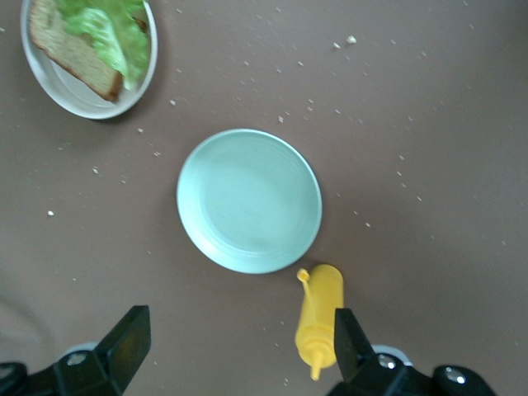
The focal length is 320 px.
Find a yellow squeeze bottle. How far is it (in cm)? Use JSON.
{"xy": [323, 284], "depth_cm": 39.7}
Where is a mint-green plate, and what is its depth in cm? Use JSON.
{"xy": [248, 193], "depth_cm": 44.2}
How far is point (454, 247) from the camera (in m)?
0.405
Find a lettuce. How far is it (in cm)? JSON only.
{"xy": [120, 43], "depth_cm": 40.0}
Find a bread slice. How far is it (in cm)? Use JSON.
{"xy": [72, 53], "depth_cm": 42.6}
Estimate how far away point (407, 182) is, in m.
0.398
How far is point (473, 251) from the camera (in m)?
0.401
